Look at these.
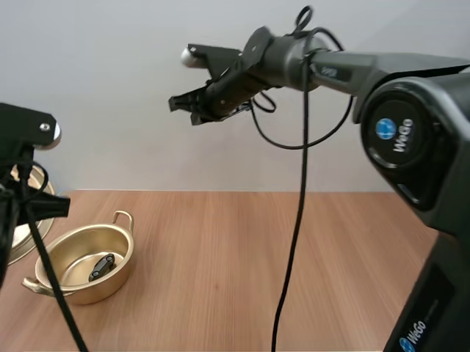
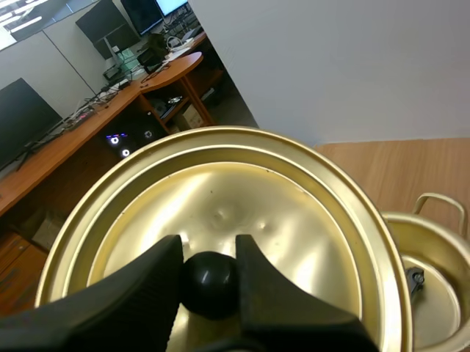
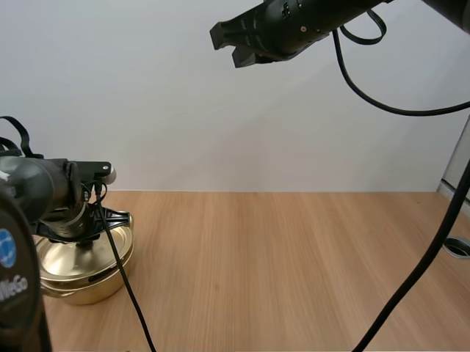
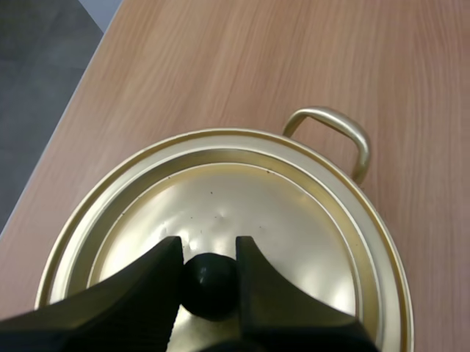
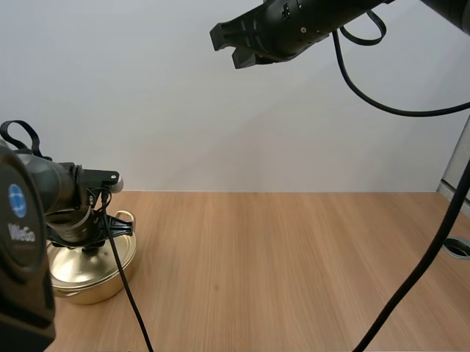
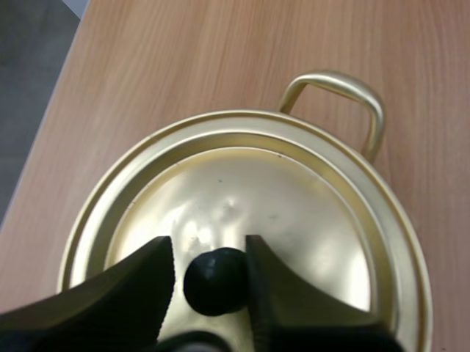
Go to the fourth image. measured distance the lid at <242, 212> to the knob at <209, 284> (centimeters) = 5
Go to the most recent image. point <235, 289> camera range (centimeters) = 11
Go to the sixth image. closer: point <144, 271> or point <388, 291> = point <144, 271>
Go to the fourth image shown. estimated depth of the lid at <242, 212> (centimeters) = 16
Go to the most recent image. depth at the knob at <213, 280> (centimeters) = 11
